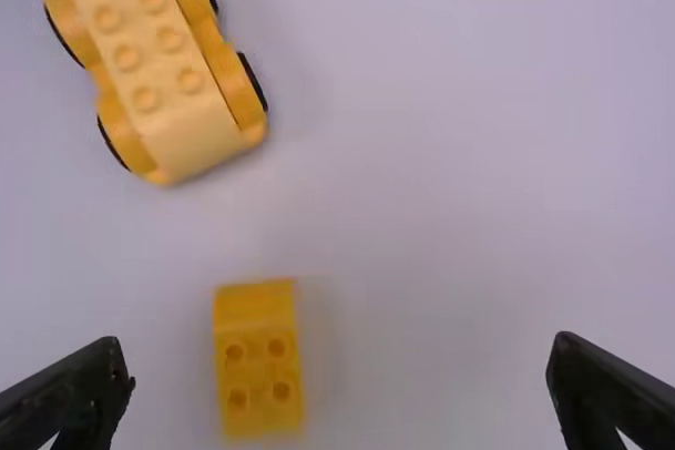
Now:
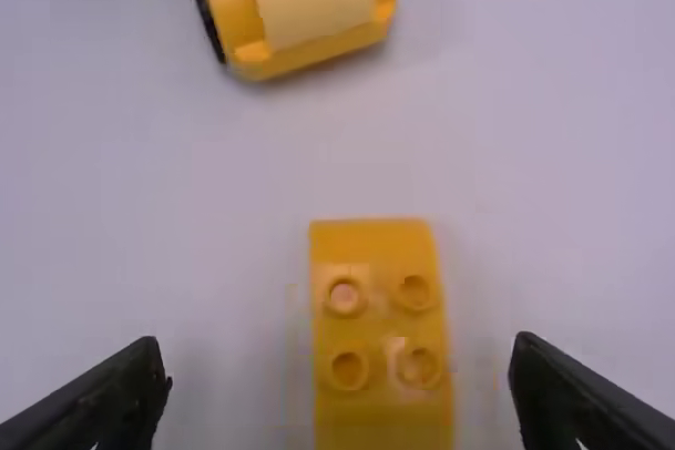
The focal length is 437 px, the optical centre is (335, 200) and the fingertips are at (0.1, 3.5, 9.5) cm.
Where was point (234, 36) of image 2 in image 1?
[135, 165]
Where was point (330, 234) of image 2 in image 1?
[226, 301]
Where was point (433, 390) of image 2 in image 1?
[293, 410]
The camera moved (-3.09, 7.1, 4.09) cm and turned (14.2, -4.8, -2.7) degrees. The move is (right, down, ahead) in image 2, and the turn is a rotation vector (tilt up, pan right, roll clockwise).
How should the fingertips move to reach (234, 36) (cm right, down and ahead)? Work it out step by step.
In image 1: (135, 165)
Lens distortion: small
Without the rotation = (135, 165) rotated by (-14.2, 4.8, 2.7) degrees = (176, 265)
Parallax in y = 265 - 36 = 229 px
Pixels from centre = 265 - 200 = 65 px
Depth = (focal length · move down - pixels from centre · move ahead) / parallax = (437 · 7.1 - 65 · 4.09) / 229 = (3102.7 - 265.85) / 229 = 2836.85 / 229 = 12.4 cm
Right of the camera = (x - centre x) · depth / focal length = (234 - 335) · 12.4 / 437 = -2.9 cm
Down from the camera = (y - centre y) · depth / focal length = (36 - 200) · 12.4 / 437 = -4.7 cm
From the fingertips = (right, down, depth) - fingertips = (-2.9, -4.7, 12.4) - (0.1, 3.5, 9.5) = (-3.0, -8.2, 2.9) cm
Between the fingers? no
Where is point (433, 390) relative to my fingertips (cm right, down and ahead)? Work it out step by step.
In image 1: (293, 410)
Lens distortion: small
Without the rotation = (293, 410) rotated by (-14.2, 4.8, 2.7) degrees = (312, 561)
Parallax in y = 561 - 390 = 171 px
Pixels from centre = 561 - 200 = 361 px
Depth = (focal length · move down - pixels from centre · move ahead) / parallax = (437 · 7.1 - 361 · 4.09) / 171 = (3102.7 - 1476.49) / 171 = 1626.21 / 171 = 9.5 cm
Right of the camera = (x - centre x) · depth / focal length = (433 - 335) · 9.5 / 437 = 2.1 cm
Down from the camera = (y - centre y) · depth / focal length = (390 - 200) · 9.5 / 437 = 4.1 cm
From the fingertips = (right, down, depth) - fingertips = (2.1, 4.1, 9.5) - (0.1, 3.5, 9.5) = (2.0, 0.6, 0.0) cm
Between the fingers? maybe
